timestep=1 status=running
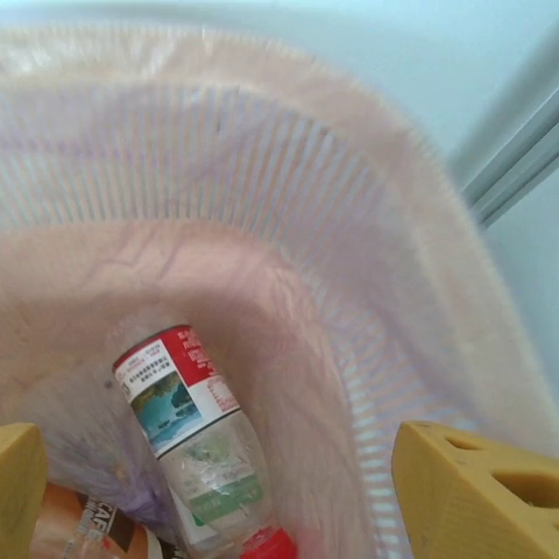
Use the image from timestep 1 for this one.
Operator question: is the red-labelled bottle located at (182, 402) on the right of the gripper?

no

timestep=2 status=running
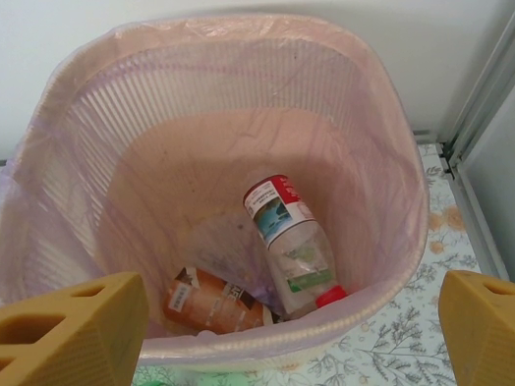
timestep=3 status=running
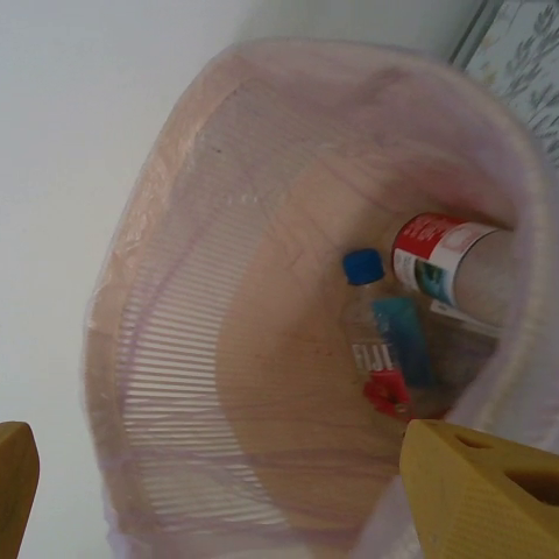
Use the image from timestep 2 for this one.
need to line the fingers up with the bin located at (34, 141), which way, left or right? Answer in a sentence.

Compared with the jaws, the bin located at (34, 141) is off to the left.

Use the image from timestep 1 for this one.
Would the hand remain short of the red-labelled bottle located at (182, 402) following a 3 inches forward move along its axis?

yes

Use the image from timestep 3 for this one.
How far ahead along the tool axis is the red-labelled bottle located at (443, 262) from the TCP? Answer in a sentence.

The approach-axis offset between the TCP and the red-labelled bottle located at (443, 262) is 8.3 inches.

